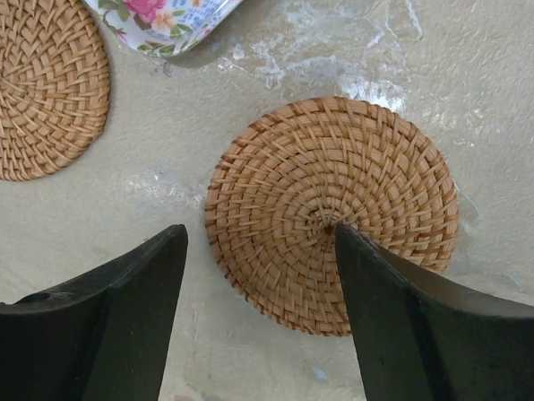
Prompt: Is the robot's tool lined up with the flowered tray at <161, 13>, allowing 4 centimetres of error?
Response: no

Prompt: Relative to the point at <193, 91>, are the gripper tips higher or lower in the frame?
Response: lower

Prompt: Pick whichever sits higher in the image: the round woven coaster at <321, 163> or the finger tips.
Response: the round woven coaster at <321, 163>

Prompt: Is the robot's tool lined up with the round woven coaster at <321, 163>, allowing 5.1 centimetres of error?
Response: yes

